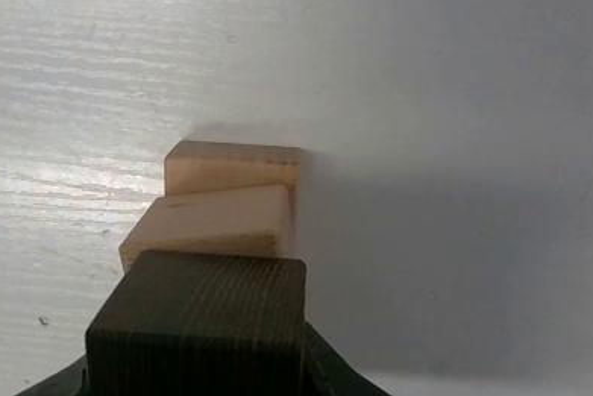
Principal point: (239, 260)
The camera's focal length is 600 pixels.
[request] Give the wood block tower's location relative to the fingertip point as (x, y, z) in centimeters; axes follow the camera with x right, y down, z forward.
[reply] 0.2, -3.0, -2.9
